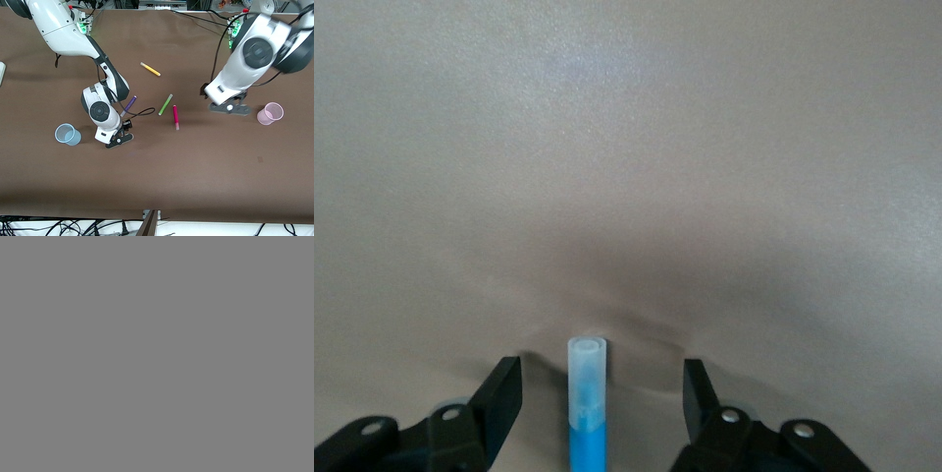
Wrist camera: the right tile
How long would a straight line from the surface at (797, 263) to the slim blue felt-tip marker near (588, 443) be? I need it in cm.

It comes to 10.9 cm.

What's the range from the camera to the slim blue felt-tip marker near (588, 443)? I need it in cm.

Its depth is about 15.2 cm.

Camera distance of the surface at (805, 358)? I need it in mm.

153 mm.

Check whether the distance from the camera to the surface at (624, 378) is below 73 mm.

No

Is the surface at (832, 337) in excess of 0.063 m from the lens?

Yes

